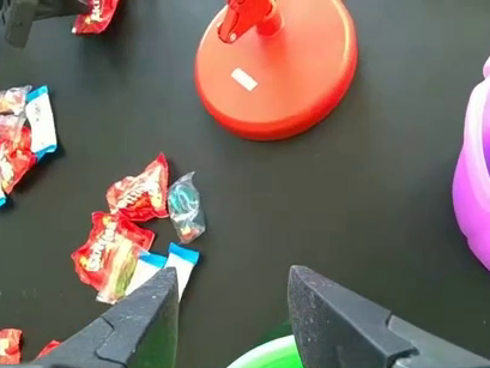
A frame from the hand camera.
State whether the red candy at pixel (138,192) appears to the left or right of the gripper in the photo. left
Does the gripper overshoot the red candy with its fingertips when it advances 600 millimeters in its pointing direction? yep
